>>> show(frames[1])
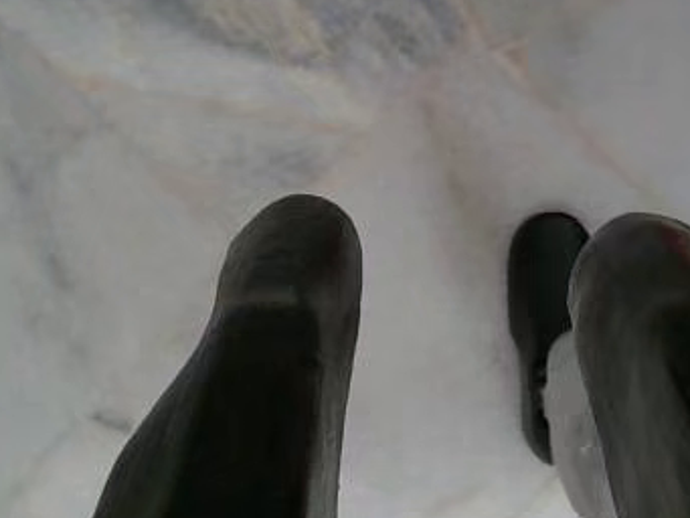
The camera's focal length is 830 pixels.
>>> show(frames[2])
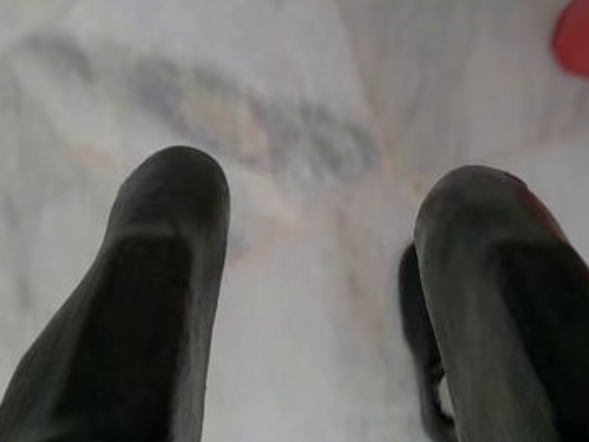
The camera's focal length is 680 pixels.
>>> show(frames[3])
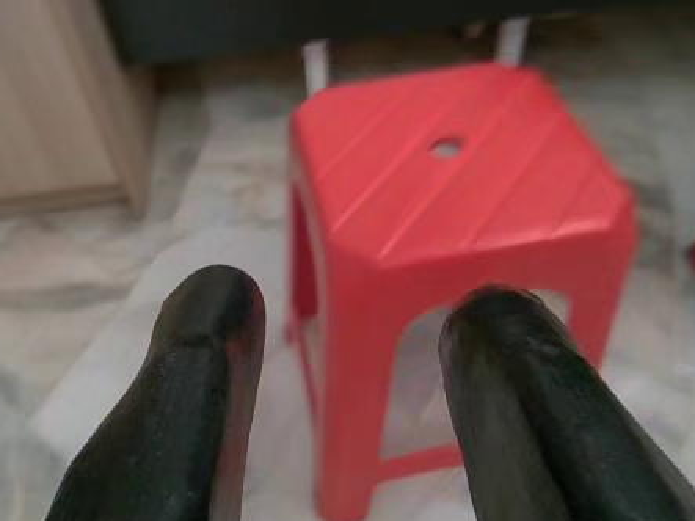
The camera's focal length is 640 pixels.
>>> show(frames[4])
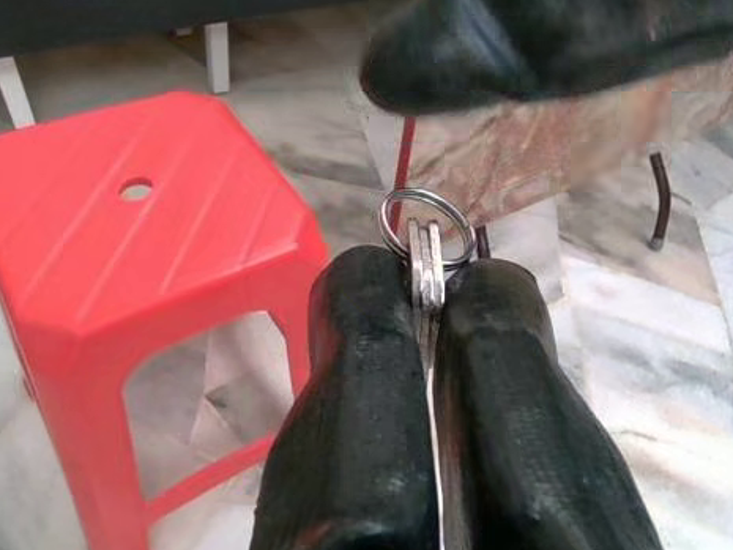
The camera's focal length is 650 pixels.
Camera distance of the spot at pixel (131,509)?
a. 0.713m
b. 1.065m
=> a
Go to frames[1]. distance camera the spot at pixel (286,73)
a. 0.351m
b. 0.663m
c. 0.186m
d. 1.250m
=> b
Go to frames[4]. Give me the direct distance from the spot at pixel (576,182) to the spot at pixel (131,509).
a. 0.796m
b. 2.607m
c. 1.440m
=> a
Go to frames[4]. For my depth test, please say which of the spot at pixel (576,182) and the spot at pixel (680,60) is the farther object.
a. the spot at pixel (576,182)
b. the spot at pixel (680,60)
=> a
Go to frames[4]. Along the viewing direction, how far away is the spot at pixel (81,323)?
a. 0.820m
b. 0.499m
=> b
